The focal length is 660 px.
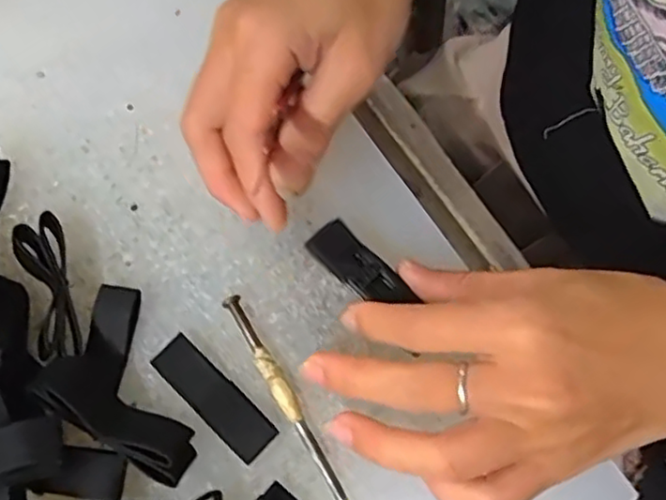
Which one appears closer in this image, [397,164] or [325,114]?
[325,114]

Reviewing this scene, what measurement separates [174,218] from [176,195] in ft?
0.035

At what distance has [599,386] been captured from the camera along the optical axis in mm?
215

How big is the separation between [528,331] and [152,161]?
0.181 metres

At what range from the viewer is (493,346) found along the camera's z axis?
22.0cm

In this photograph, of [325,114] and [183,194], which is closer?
[325,114]

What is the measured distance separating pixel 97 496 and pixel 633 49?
10.76 inches

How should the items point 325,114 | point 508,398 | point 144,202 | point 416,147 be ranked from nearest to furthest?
1. point 508,398
2. point 325,114
3. point 144,202
4. point 416,147

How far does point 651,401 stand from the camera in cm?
22.4

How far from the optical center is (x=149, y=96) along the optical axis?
0.309 metres

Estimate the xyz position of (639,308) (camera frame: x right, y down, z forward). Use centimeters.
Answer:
(10.4, 2.0, 22.7)

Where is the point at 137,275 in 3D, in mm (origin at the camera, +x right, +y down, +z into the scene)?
(-85, 11, 283)

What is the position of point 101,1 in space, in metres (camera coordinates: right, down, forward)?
(-0.116, -0.125, 0.328)

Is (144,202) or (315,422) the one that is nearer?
(315,422)

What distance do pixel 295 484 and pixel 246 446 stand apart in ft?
0.079

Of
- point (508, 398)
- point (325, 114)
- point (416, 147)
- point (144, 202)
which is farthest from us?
point (416, 147)

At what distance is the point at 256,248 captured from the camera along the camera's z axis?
0.286 m

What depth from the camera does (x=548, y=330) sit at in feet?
0.710

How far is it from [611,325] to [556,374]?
2.6cm

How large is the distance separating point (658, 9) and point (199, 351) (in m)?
0.221

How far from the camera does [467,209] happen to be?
31.3 cm

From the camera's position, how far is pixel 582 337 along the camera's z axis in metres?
0.217

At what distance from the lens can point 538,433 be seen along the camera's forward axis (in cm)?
21.8
